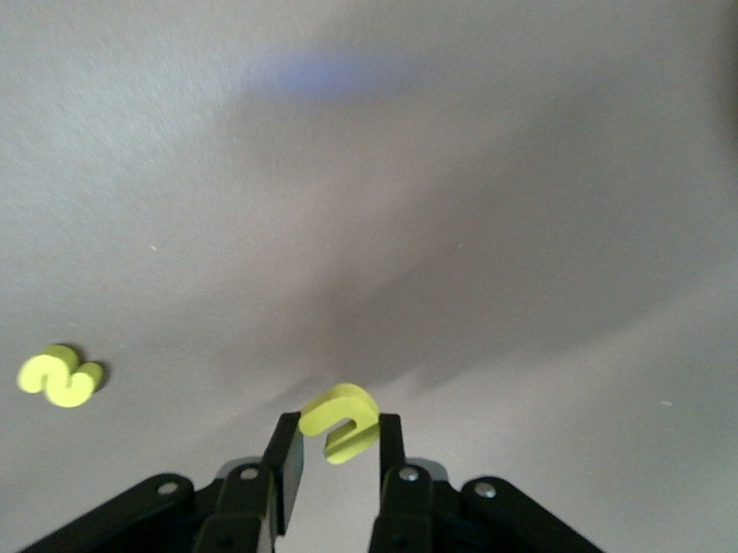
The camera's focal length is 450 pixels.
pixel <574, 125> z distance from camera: 161 millimetres
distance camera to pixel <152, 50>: 139 millimetres
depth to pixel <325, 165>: 157 millimetres
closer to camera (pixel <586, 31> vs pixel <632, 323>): pixel <586, 31>
